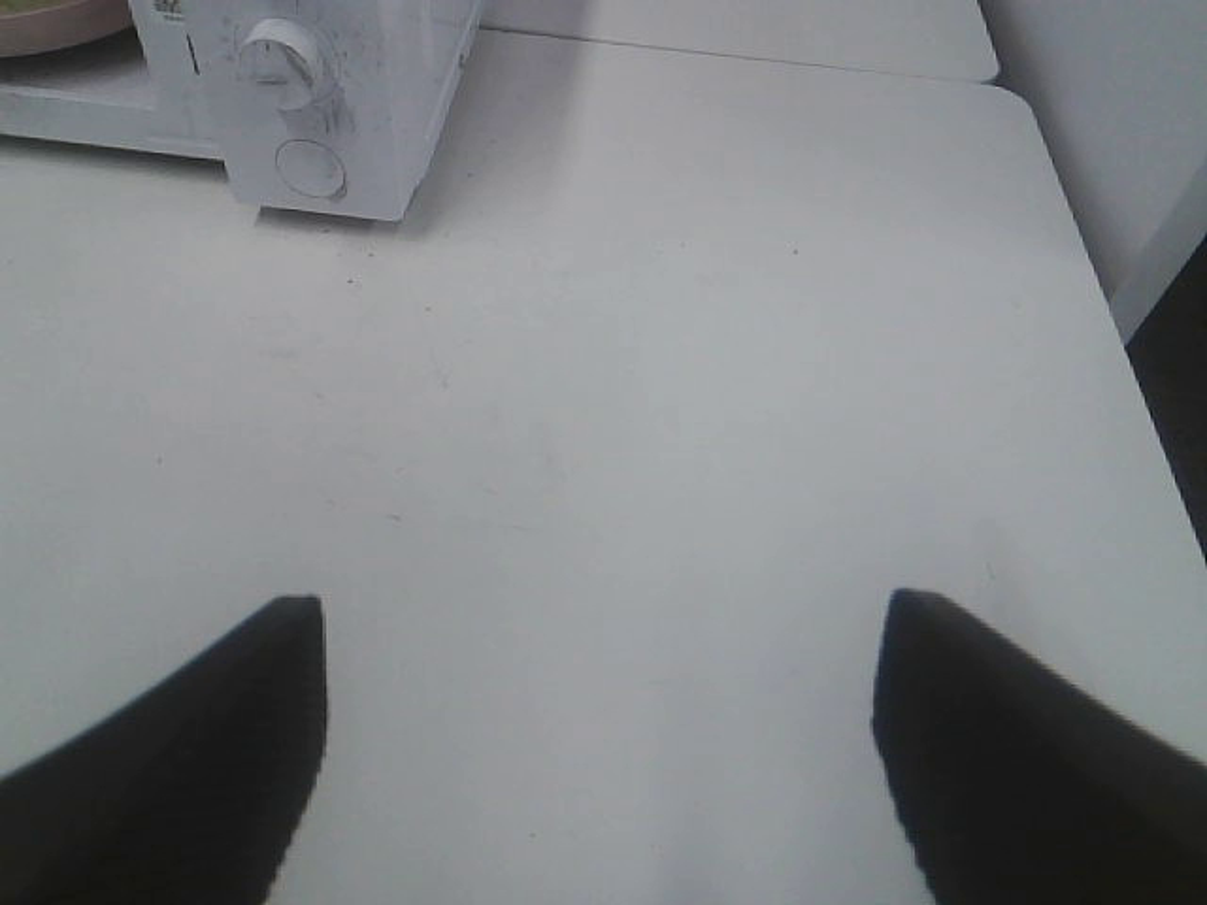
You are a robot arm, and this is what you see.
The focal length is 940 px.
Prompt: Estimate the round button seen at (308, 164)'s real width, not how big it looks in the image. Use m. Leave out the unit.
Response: 0.035

